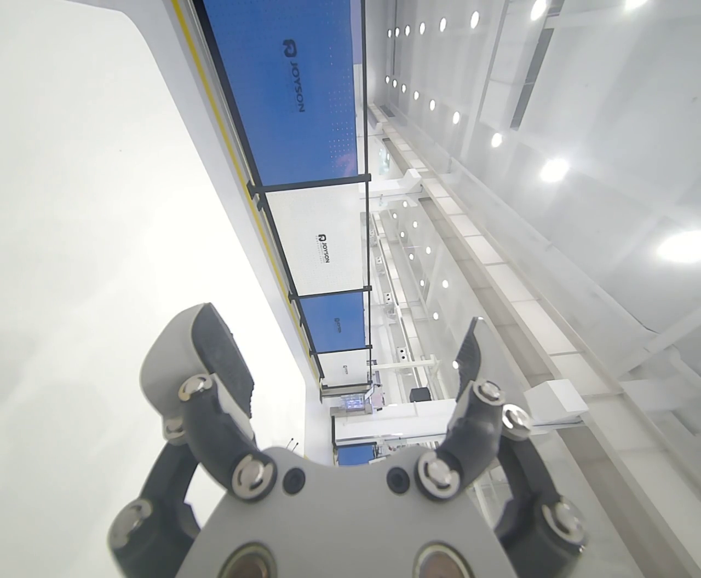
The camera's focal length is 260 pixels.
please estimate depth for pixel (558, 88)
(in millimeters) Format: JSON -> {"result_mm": 2434}
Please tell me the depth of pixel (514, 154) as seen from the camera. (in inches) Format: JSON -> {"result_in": 125.1}
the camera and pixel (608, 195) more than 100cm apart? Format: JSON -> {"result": true}
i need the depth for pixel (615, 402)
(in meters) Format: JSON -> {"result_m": 2.455}
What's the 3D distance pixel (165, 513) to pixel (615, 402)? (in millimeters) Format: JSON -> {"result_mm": 3831}
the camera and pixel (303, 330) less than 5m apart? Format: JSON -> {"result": true}
